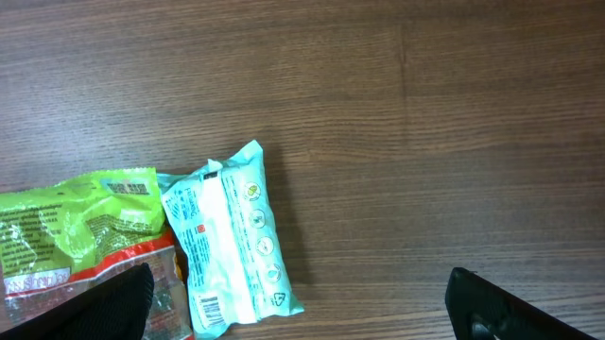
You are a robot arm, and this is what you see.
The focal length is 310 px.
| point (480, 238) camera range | 23.0 cm |
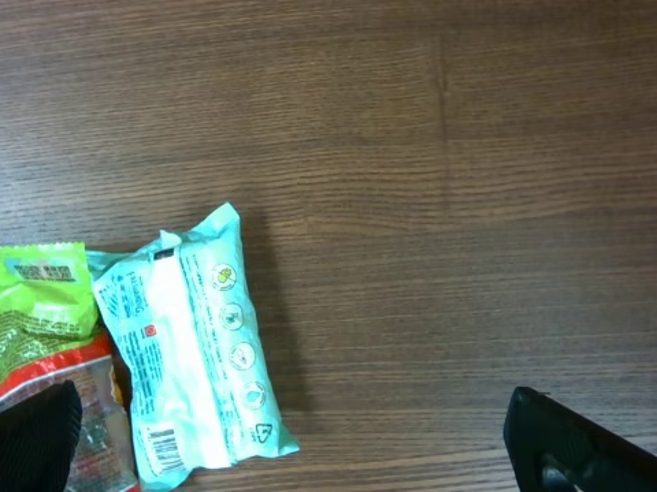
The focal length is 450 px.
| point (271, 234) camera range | 23.3 cm |
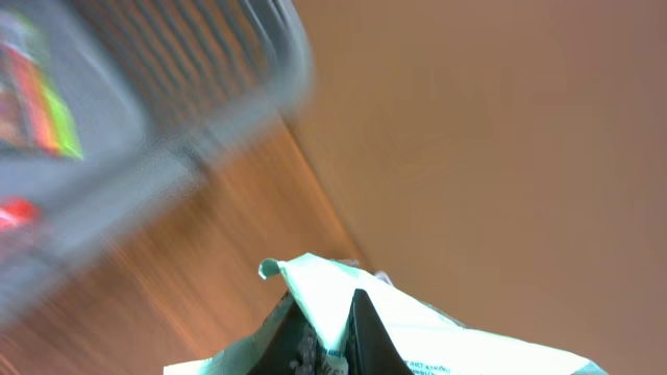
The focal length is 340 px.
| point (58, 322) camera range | 35.2 cm |
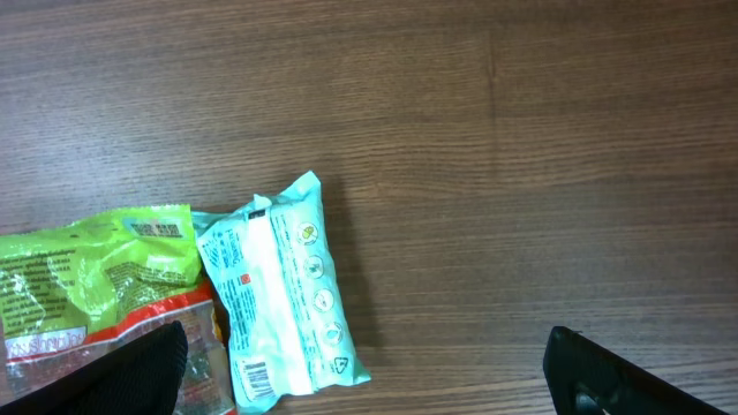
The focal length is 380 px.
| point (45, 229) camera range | 24.1 cm |
